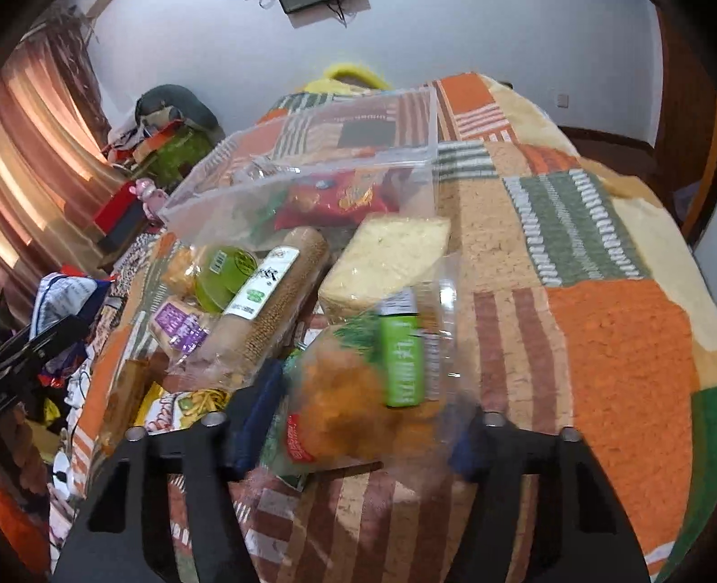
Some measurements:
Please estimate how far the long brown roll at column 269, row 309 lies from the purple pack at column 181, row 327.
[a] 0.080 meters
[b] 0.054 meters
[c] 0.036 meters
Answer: a
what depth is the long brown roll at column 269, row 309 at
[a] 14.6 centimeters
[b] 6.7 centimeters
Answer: a
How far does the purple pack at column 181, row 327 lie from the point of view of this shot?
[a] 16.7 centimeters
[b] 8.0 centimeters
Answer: a
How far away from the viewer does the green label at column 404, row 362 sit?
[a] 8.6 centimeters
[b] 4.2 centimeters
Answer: a
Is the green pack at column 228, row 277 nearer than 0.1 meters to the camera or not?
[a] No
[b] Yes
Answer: a
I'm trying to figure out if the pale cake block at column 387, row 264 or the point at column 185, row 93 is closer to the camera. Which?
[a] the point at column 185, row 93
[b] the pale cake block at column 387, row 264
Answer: b
